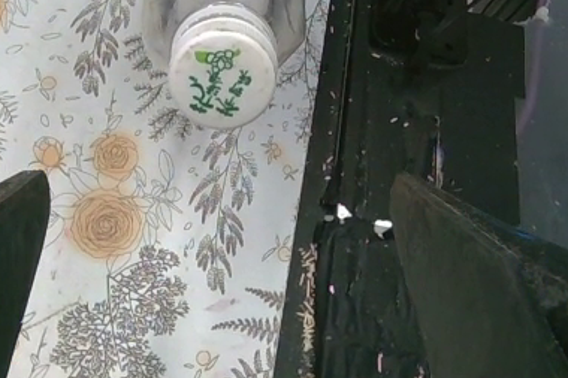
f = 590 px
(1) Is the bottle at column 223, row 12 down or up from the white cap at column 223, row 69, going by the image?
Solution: up
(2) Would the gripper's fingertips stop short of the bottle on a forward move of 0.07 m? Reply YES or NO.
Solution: NO
